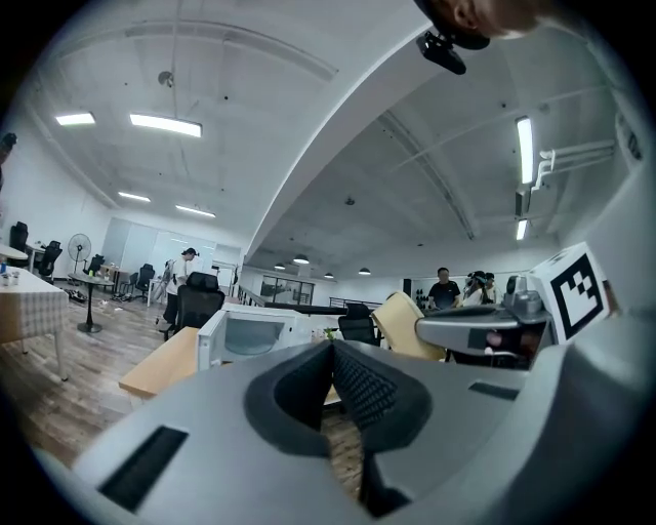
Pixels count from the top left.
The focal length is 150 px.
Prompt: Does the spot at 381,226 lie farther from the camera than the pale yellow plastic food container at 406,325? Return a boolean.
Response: true

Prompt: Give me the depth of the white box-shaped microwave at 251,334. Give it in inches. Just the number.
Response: 31

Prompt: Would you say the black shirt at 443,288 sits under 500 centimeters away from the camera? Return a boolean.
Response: true

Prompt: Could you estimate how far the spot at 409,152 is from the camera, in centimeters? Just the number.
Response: 195

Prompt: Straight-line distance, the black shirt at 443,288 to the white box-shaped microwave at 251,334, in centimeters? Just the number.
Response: 284

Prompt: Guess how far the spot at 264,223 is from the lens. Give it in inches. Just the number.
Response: 94

